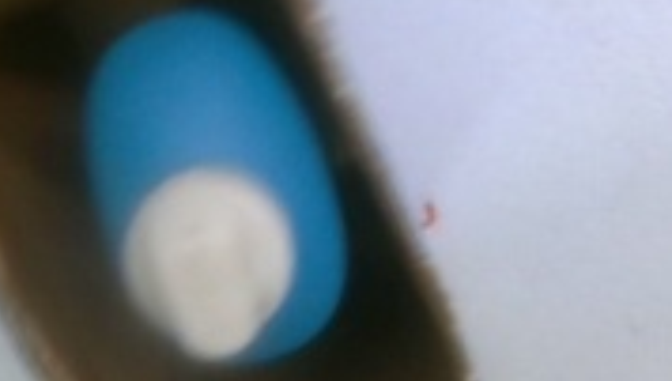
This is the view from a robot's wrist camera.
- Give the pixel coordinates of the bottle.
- (x=217, y=186)
